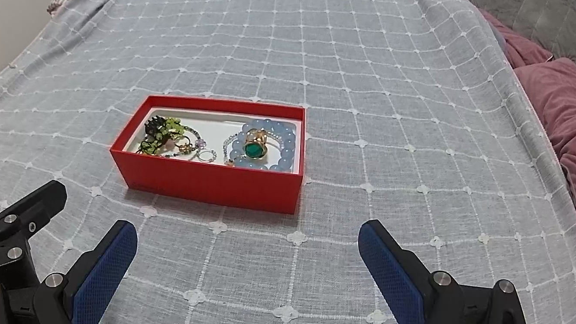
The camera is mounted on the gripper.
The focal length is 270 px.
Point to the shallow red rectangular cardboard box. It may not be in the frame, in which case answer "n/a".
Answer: x=214, y=187
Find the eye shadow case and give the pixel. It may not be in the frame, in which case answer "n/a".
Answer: n/a
